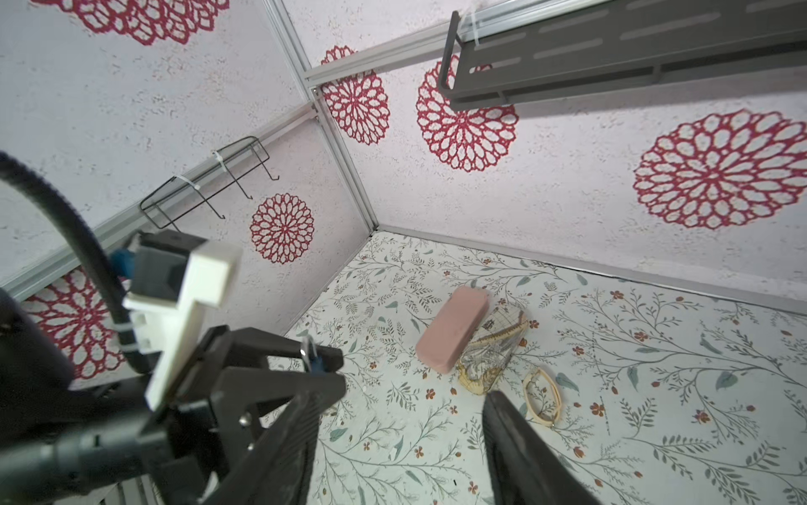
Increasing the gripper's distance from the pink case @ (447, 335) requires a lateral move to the left.
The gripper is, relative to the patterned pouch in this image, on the left.
